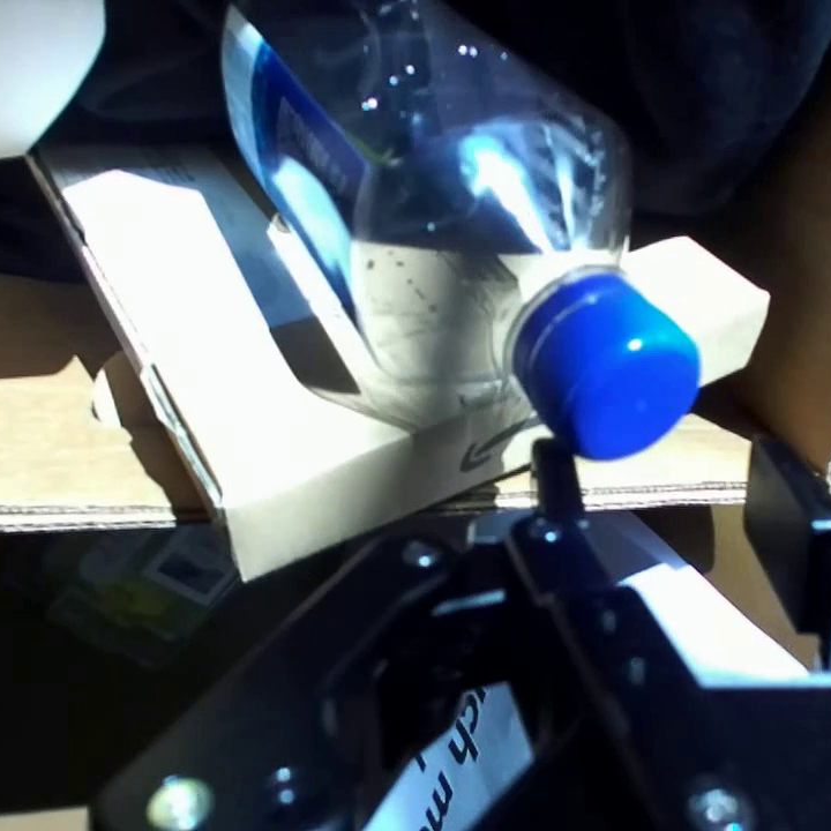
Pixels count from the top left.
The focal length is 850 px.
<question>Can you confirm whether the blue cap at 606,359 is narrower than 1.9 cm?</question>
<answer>No.</answer>
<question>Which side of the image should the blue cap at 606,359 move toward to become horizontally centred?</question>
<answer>Left.</answer>
